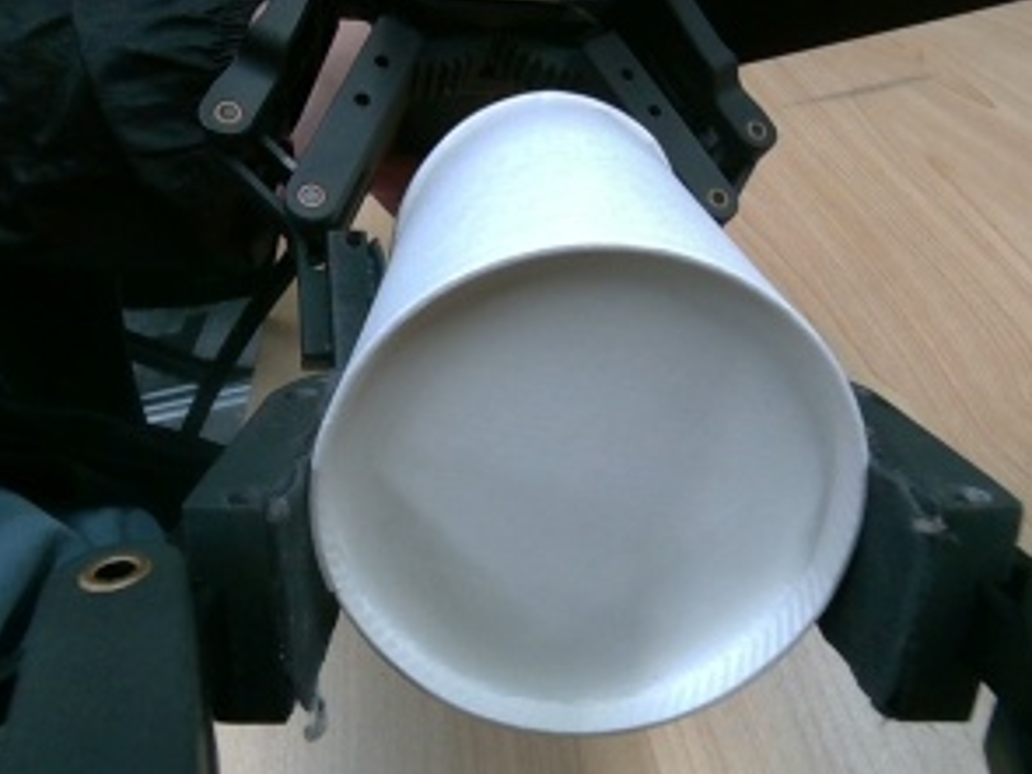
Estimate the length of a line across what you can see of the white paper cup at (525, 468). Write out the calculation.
True span ≈ 5.2 cm
Endpoints: (351, 614), (757, 275)
Apparent span = √((757 − 351)² + (614 − 275)²) = 529 px
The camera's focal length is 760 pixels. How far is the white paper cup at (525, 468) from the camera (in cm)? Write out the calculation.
Depth = focal length × true span ÷ apparent span = 760 × 5.2 ÷ 529 = 7.5 cm
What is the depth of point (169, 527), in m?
0.35
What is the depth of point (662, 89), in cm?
17.7
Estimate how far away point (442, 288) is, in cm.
6.9
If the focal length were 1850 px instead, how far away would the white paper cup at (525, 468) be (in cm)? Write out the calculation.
Depth = focal length × true span ÷ apparent span = 1850 × 5.2 ÷ 529 = 18.2 cm
